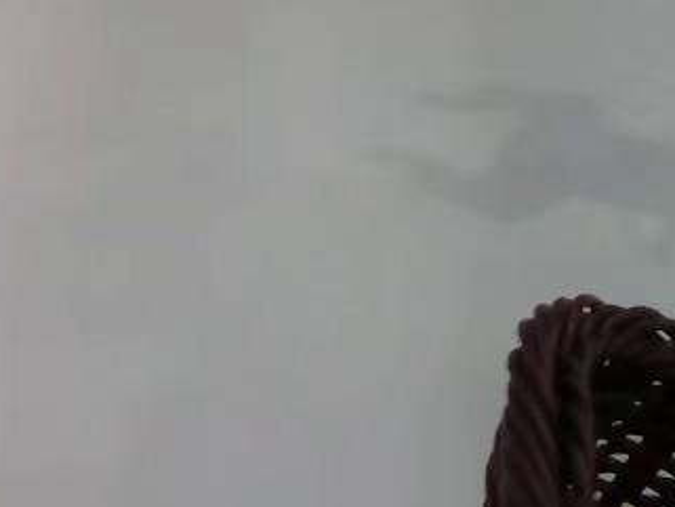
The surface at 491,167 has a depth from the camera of 59.1 cm.
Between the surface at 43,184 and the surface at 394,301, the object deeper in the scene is the surface at 43,184.
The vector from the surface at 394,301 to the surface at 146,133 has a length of 19.3 cm.
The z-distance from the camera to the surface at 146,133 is 65.9 cm.
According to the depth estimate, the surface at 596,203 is 56.1 cm from the camera.
